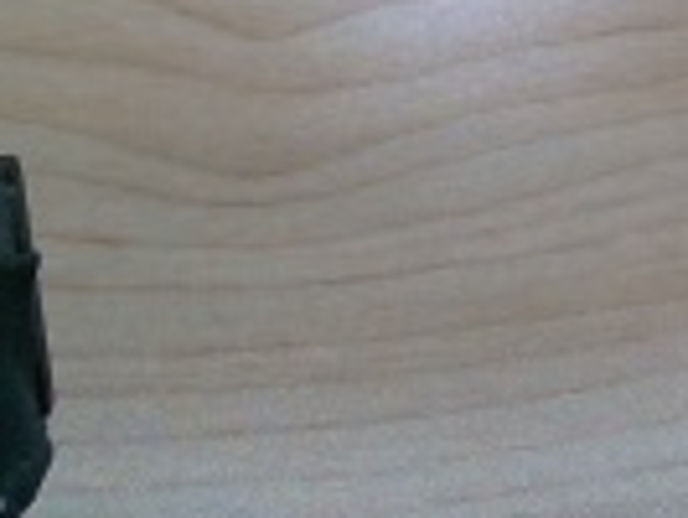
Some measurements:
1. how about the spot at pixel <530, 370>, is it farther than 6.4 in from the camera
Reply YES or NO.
NO
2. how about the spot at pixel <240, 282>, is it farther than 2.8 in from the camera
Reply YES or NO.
YES
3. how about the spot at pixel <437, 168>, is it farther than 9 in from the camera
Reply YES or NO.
NO
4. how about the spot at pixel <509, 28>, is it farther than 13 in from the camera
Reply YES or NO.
NO
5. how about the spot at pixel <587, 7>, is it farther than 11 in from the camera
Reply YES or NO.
NO
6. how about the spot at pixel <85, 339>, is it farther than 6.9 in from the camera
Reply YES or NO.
NO
